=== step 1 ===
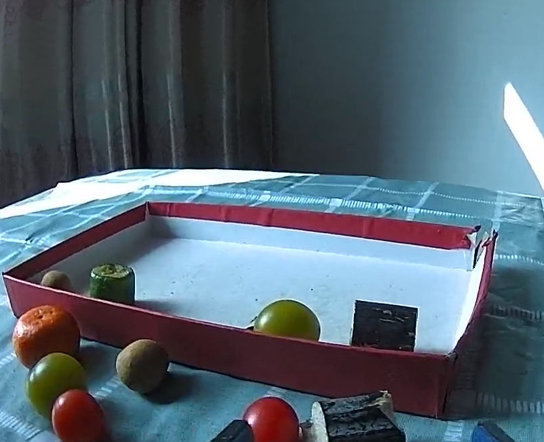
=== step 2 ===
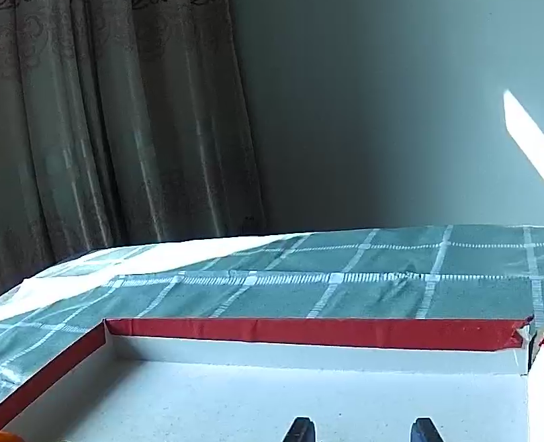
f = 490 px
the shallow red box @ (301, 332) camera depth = 30.7 cm
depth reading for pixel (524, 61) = 87.6 cm
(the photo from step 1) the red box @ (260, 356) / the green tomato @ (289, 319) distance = 2.8 cm
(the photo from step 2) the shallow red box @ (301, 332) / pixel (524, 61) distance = 83.7 cm
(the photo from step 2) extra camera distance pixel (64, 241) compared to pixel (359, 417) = 70.2 cm
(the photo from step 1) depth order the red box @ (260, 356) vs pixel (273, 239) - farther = pixel (273, 239)
